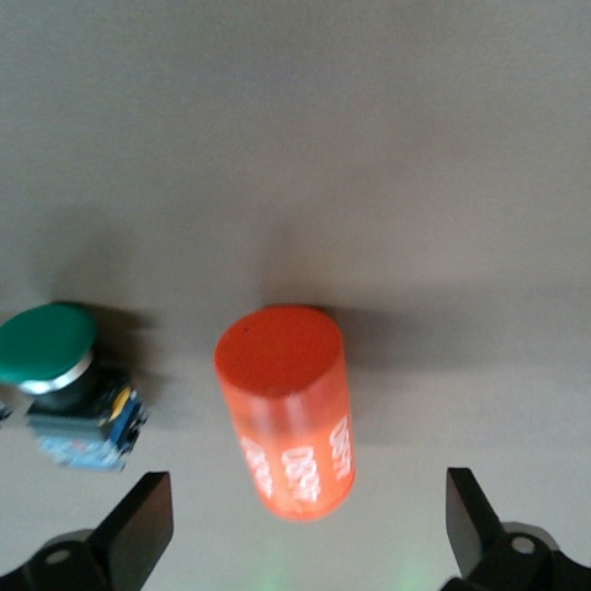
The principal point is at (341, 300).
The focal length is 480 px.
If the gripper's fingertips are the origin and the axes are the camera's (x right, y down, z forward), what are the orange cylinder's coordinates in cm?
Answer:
(-1.0, -4.3, -0.1)
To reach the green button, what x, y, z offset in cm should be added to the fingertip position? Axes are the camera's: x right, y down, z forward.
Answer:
(-10.5, -4.5, 1.6)
